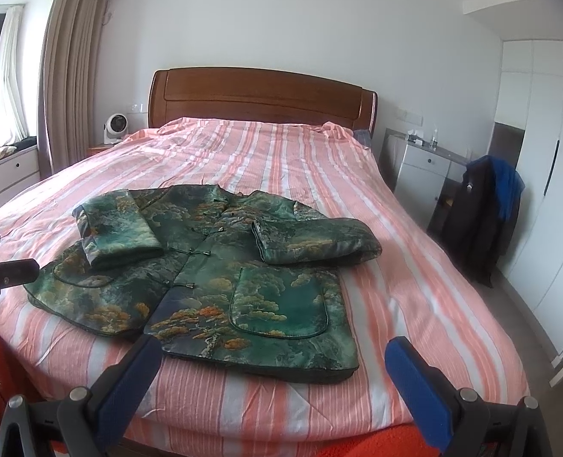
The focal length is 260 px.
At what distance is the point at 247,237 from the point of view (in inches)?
21.17

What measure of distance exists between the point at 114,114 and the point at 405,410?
2.61 m

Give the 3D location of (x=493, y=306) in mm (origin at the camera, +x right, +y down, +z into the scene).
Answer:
(1501, 483, 1349)

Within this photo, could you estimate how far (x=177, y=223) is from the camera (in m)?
0.57

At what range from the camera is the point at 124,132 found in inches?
75.85

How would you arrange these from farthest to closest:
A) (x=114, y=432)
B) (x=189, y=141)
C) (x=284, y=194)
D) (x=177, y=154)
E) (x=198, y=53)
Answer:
(x=198, y=53)
(x=189, y=141)
(x=177, y=154)
(x=284, y=194)
(x=114, y=432)

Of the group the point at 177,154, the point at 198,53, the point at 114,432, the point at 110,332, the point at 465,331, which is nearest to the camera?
the point at 114,432

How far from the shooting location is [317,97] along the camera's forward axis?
72.98 inches

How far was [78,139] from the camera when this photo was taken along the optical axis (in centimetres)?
180.4

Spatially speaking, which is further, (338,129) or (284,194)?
(338,129)

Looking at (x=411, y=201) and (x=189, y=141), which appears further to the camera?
(x=411, y=201)

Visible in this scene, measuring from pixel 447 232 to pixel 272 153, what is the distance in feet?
4.21

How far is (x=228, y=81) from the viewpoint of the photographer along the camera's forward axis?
5.937 ft

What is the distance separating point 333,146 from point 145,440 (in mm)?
1862

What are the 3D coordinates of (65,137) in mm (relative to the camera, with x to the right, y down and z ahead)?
(-1847, -873, 1630)

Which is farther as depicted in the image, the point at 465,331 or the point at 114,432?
the point at 465,331

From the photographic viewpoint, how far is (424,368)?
2.98 inches

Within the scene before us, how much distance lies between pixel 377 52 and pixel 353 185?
1.49m

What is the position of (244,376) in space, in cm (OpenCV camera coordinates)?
(-4.5, 18.0, 28.4)

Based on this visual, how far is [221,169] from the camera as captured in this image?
1093mm

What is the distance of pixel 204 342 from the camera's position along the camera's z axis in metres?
0.29

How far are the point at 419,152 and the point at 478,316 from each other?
155.7 cm

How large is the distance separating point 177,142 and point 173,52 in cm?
107.8
